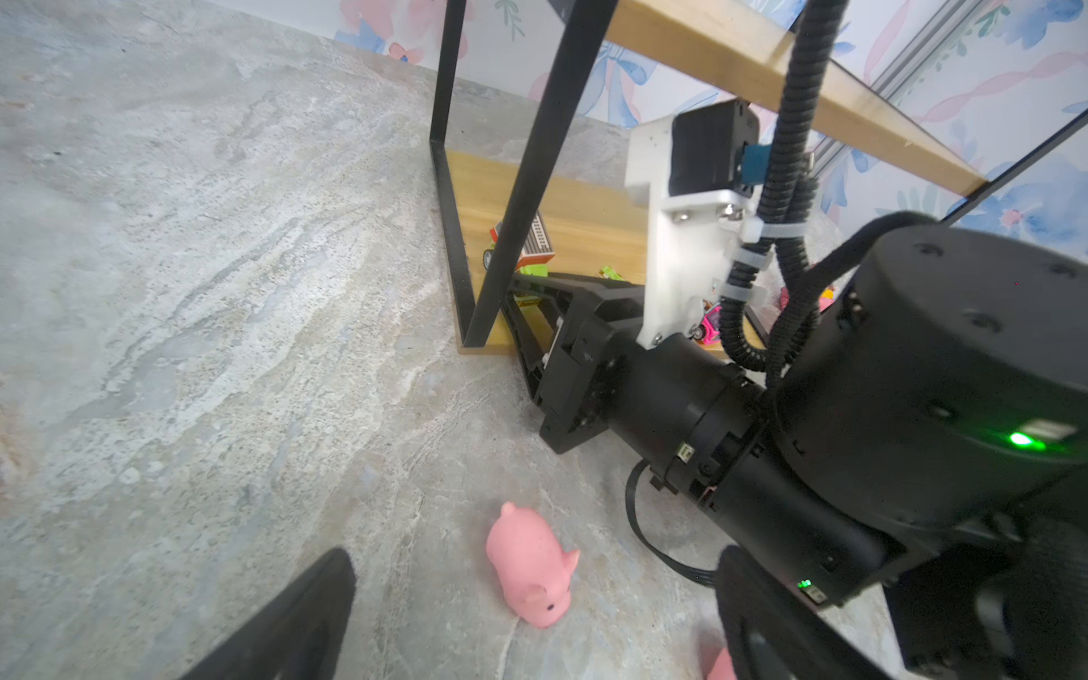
Camera-to-pink pig at <534, 568> range? Round it. Answer in a sentence.
The camera is 16 centimeters from the pink pig at <534, 568>.
Can you estimate how long the pink pig at <534, 568> is? Round it. Tell me briefly.
4 centimeters end to end.
